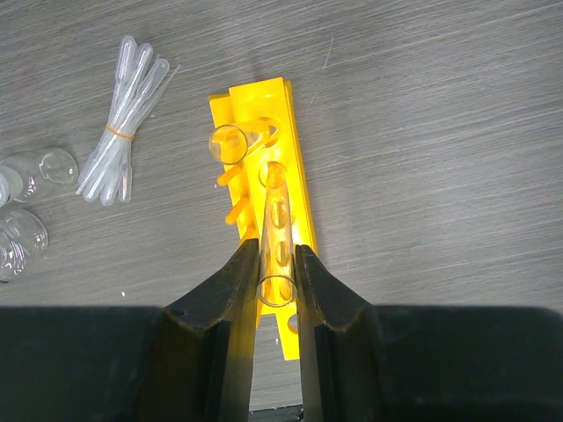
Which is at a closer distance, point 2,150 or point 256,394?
point 2,150

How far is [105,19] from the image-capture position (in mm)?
315

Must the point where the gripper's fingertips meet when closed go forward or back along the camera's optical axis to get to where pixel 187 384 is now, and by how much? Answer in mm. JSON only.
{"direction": "back", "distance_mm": 104}

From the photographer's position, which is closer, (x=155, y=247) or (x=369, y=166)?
(x=369, y=166)

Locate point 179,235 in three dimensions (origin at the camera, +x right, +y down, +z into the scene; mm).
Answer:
(-111, 26, 371)

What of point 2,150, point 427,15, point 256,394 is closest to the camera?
point 427,15

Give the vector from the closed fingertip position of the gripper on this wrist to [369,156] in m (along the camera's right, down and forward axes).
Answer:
(0.088, -0.071, 0.186)

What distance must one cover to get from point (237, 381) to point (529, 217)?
14.82 inches

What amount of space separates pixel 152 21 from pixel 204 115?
0.310ft

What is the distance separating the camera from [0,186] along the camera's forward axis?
275 millimetres

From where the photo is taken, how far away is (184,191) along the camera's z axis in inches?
14.02

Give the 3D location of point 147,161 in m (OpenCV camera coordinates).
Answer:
(-0.138, -0.050, 0.350)

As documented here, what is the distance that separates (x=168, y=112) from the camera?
1.099ft

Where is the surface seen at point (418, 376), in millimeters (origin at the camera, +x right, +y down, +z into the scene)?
(12, 14, 30)

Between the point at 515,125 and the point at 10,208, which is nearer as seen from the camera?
the point at 515,125

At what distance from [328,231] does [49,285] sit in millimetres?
328

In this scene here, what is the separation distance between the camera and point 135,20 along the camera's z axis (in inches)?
12.33

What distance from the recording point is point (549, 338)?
0.105ft

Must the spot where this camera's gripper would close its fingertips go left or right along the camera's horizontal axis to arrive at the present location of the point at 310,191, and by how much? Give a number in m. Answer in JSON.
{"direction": "right", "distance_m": 0.031}

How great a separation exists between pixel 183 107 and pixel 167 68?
3.9 centimetres

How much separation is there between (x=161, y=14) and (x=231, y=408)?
0.339 m

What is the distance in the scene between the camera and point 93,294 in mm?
398

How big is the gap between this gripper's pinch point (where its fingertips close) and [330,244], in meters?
0.221

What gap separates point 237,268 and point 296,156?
0.155m

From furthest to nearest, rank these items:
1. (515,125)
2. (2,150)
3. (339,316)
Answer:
(2,150) → (515,125) → (339,316)

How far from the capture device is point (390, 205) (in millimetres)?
348

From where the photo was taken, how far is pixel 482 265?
0.360m
